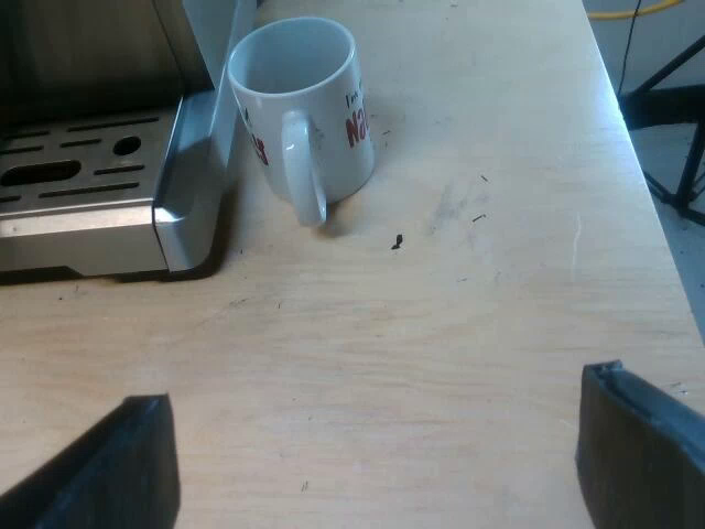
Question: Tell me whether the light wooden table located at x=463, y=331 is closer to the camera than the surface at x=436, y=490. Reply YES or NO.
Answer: NO

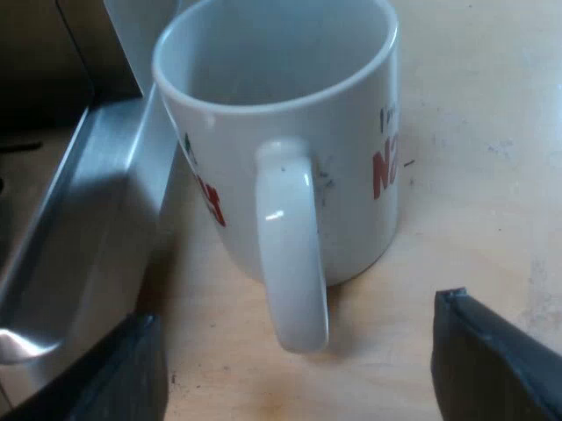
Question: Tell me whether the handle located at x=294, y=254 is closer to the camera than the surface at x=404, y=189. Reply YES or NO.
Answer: YES

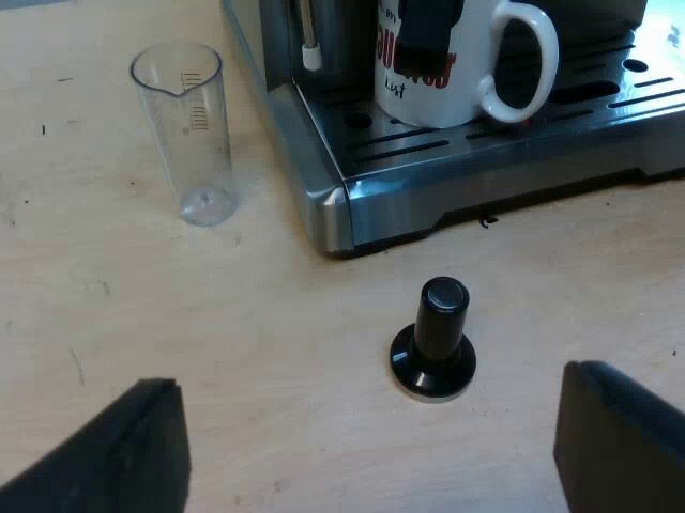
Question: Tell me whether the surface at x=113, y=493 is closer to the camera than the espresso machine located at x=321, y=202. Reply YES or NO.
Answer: YES

